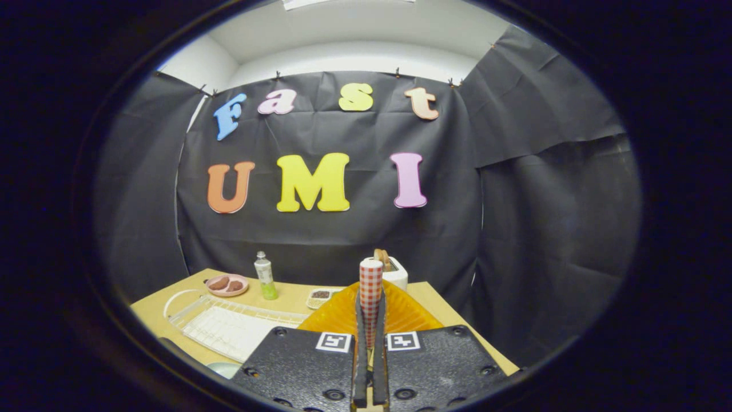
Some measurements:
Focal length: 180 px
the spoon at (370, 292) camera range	106 mm
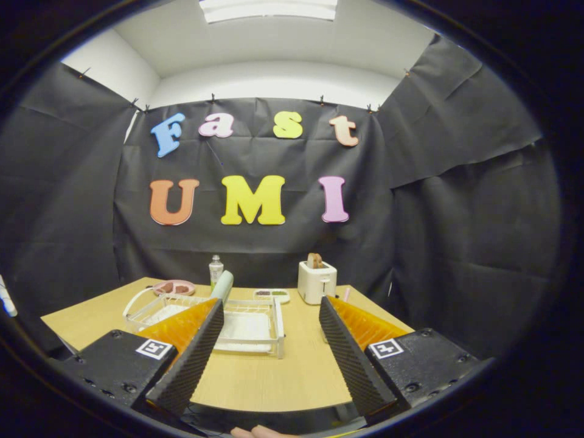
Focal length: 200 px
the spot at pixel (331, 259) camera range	1102 mm
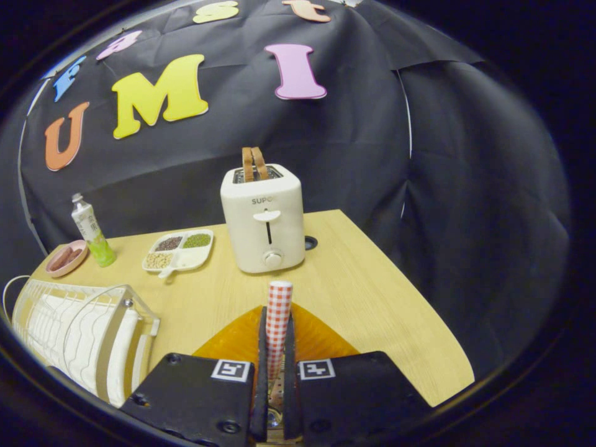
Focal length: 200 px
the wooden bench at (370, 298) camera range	269 mm
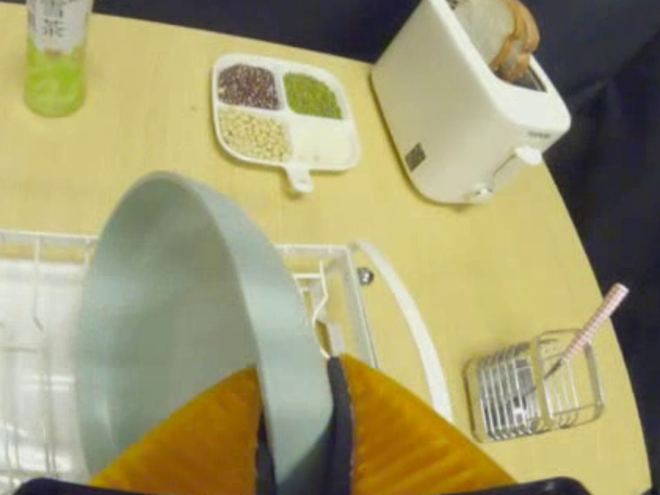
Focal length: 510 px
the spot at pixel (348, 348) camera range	422 mm
